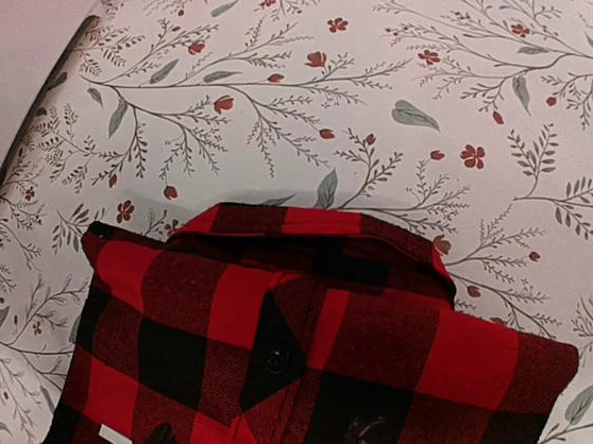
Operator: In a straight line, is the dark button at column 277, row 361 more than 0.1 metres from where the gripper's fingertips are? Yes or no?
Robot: no
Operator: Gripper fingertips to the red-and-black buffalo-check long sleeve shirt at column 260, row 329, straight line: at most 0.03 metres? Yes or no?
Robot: no
